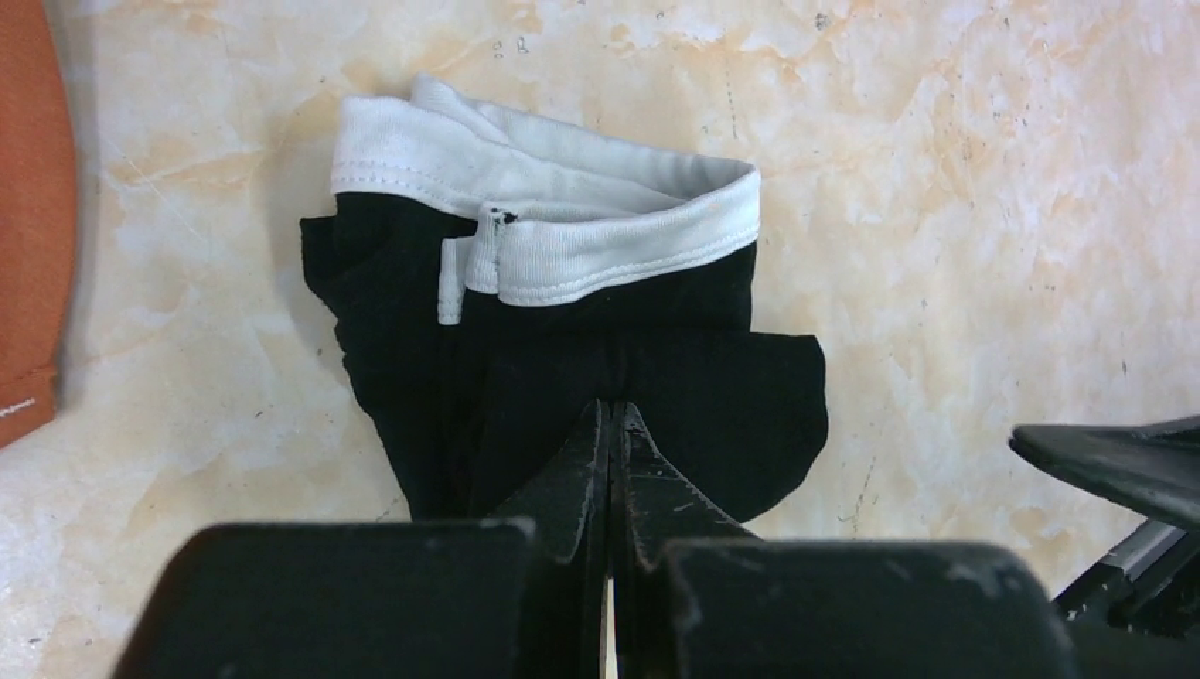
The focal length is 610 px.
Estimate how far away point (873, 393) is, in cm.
22.5
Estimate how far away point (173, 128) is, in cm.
12.7
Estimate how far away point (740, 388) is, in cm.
15.1
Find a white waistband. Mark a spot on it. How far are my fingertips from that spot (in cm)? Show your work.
Where the fingertips would meet: at (610, 419), depth ~ 14.9 cm
White waistband: at (469, 144), depth ~ 13.4 cm
Ahead = object depth - fingertip depth = 13.4 - 14.9 = -1.5 cm
Right of the fingertips ~ -3.1 cm
Down from the fingertips ~ -6.2 cm
Total distance = sqrt(ahead**2 + right**2 + down**2) = sqrt((-1.5)**2 + (-3.1)**2 + (-6.2)**2) = 7.1 cm
